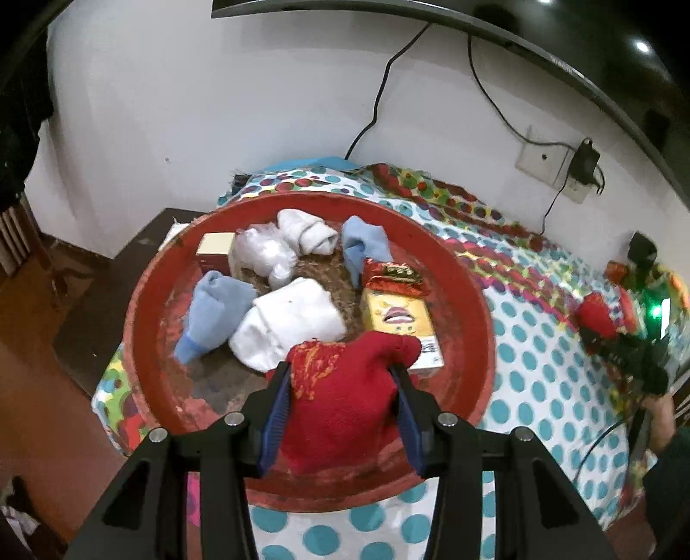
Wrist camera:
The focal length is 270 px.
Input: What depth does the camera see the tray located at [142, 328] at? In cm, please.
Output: ~17.9 cm
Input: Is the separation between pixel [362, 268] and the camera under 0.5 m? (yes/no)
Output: Yes
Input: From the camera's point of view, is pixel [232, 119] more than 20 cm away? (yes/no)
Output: Yes
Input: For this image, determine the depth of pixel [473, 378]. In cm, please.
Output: ~19.2 cm
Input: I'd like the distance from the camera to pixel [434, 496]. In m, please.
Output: ~0.145 m
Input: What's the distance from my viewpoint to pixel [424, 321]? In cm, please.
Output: ~21.2 cm
